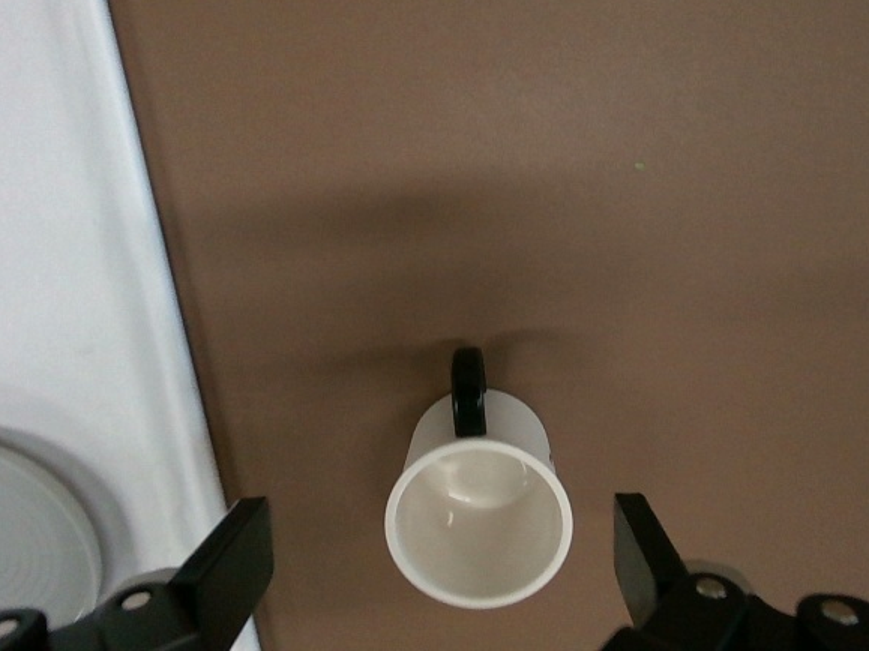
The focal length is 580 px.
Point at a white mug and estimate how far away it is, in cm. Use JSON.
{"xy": [479, 524], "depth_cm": 37.0}
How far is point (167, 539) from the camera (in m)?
0.39
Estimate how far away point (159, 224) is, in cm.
34.8
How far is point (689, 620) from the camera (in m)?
0.10
